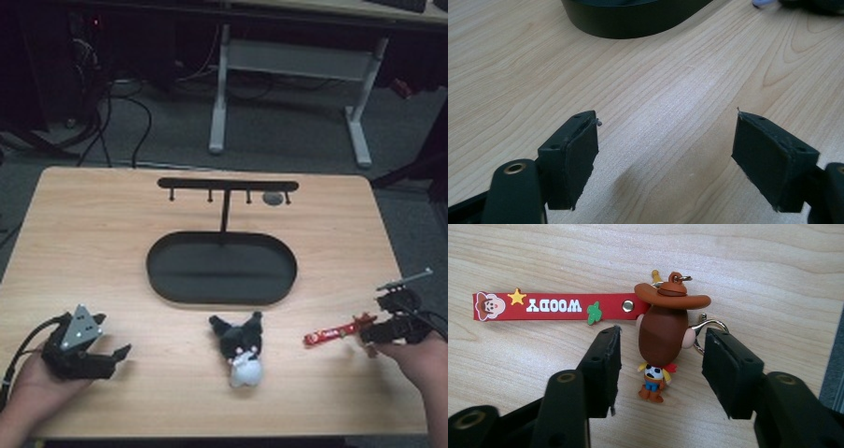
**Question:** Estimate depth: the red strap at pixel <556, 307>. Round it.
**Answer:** 13 cm.

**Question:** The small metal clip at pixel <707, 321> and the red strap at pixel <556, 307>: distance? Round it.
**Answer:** 10 cm.

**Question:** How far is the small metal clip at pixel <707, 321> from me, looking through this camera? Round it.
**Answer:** 13 cm.

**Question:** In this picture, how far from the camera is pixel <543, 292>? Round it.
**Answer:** 14 cm.

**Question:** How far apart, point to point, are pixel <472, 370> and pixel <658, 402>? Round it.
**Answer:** 13 cm.

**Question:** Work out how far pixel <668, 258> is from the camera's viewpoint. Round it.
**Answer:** 13 cm.

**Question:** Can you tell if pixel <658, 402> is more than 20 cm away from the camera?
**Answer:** No.

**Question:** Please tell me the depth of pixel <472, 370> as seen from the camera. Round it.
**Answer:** 14 cm.

